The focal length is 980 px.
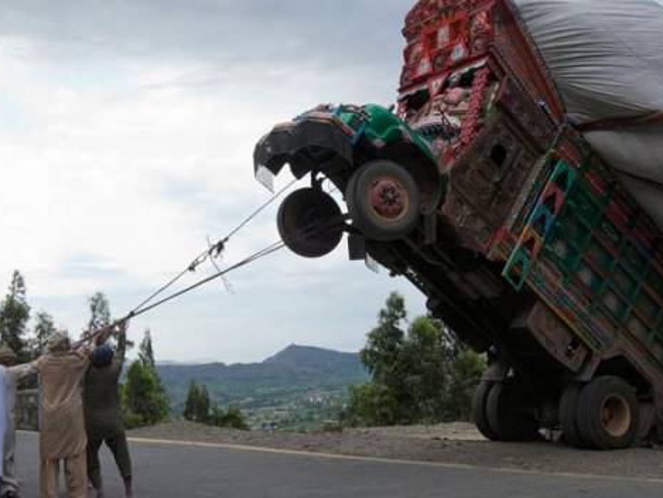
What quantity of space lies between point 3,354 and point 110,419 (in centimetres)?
122

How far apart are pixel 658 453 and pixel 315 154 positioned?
4.97m

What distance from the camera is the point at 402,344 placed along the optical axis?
110 feet

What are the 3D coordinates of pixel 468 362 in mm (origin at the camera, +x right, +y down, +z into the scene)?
(4666, 3872, 33479)

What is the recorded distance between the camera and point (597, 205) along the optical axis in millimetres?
11374

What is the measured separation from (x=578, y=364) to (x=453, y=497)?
3714mm

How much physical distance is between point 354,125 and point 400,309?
23.7 m

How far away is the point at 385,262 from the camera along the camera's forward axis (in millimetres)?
11665

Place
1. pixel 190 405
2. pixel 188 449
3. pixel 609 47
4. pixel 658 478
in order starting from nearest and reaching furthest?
1. pixel 658 478
2. pixel 609 47
3. pixel 188 449
4. pixel 190 405

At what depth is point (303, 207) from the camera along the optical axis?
11.1m

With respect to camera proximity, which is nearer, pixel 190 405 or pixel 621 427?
pixel 621 427

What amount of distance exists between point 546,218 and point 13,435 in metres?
6.04

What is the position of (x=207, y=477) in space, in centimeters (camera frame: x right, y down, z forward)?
(-126, 232, 998)

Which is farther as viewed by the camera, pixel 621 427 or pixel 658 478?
pixel 621 427

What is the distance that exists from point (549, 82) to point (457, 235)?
2.08m

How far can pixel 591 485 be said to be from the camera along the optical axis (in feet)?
28.3

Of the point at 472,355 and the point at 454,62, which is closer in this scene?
the point at 454,62

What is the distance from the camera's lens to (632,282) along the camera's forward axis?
11687 millimetres

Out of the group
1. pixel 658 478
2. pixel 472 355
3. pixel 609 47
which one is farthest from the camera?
pixel 472 355

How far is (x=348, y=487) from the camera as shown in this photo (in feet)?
29.6

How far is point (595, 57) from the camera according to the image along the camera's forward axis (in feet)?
35.4

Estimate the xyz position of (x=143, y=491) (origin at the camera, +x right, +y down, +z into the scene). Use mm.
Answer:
(-1749, 2255, 9145)

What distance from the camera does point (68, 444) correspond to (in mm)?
7902
